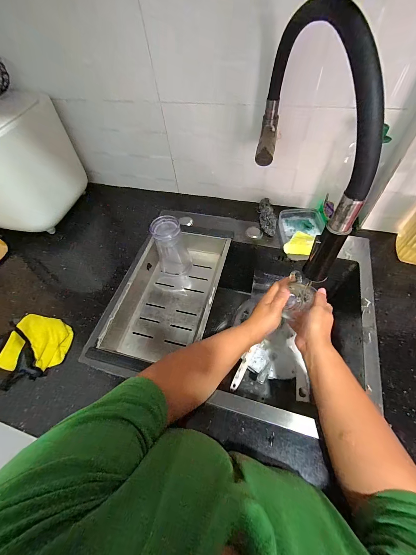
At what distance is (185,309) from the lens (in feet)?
1.779

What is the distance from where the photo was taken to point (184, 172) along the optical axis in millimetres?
660

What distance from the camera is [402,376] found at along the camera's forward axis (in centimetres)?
39.8

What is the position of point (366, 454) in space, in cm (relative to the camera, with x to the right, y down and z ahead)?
(19.0, 21.2, 28.9)

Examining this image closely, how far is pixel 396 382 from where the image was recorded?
0.394 metres

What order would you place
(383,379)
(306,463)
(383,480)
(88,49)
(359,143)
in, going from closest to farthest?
1. (359,143)
2. (383,480)
3. (306,463)
4. (383,379)
5. (88,49)

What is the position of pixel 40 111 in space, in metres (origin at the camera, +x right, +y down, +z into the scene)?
(-0.376, -0.372, 0.542)

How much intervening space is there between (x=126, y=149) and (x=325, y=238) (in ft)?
1.947

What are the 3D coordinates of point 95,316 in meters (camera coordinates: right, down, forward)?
(-0.233, 0.080, 0.501)

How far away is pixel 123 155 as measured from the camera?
670mm

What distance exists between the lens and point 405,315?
452 millimetres

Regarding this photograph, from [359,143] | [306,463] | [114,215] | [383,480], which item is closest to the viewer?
[359,143]

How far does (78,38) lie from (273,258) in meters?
0.623

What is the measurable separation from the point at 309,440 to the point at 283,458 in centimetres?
4.5

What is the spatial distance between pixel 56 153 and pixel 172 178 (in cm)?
29.0

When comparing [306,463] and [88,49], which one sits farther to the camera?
[88,49]

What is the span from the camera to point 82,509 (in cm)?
17.4

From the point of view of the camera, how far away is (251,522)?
19.5 centimetres

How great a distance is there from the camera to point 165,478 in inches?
8.67

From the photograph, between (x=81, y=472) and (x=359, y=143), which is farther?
(x=359, y=143)

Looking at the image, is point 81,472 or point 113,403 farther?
point 113,403

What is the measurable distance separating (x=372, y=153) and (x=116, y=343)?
505 mm

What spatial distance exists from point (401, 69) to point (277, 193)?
0.968 ft
